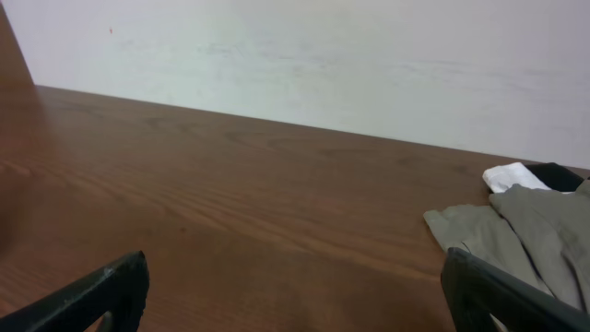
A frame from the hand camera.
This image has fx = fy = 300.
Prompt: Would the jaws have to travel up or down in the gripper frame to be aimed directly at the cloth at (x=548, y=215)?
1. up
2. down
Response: 2

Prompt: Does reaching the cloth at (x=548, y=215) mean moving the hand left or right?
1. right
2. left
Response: 1

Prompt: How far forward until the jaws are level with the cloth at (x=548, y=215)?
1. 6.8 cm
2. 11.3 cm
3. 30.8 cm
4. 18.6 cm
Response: 4

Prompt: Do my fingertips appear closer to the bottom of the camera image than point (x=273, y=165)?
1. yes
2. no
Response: 1

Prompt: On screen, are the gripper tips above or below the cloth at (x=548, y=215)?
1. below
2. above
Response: 1

